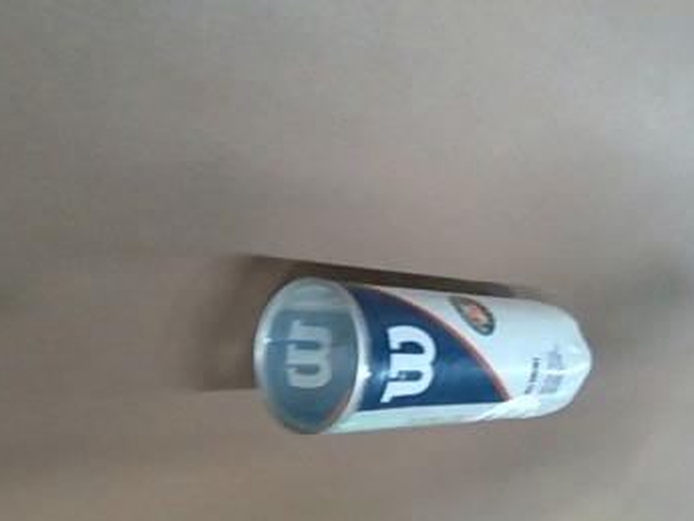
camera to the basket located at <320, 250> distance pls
Not in view.
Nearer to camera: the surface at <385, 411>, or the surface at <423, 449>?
The surface at <385, 411>.
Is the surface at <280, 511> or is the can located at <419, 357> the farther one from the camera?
The surface at <280, 511>.
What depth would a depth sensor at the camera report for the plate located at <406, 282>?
Not in this picture.
